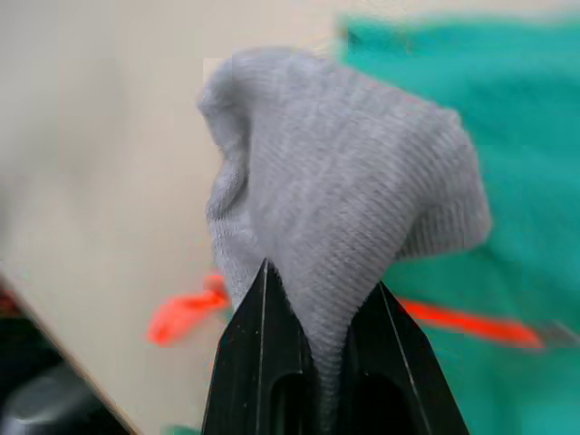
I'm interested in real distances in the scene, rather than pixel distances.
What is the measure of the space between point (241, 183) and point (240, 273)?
0.032 meters

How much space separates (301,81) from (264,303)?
4.1cm

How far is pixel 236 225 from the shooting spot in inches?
4.84

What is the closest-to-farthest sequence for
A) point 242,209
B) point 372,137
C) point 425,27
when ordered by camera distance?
point 372,137, point 242,209, point 425,27

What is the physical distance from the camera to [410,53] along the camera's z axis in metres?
0.213

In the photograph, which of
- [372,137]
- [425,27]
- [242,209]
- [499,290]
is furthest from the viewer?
[425,27]

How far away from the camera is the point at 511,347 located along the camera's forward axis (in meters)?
0.157

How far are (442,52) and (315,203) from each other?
0.630 feet

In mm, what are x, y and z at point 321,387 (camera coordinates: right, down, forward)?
(5, 30, 60)

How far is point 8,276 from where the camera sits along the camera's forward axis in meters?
0.369

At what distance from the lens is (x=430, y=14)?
0.214 meters

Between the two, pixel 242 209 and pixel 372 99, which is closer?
pixel 372 99

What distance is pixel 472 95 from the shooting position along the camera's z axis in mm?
190

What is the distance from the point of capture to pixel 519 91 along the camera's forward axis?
180 mm

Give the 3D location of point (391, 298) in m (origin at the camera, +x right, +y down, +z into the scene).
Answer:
(0.018, 0.015, 0.064)

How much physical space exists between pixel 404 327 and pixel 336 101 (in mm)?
41

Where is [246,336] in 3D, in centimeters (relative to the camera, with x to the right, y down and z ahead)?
(-0.8, 2.1, 6.0)

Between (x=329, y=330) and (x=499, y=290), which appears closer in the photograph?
(x=329, y=330)

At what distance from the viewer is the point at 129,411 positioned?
0.826 feet

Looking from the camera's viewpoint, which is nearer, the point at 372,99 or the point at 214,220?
the point at 372,99

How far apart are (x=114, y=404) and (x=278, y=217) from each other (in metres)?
0.273

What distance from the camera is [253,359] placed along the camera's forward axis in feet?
0.185
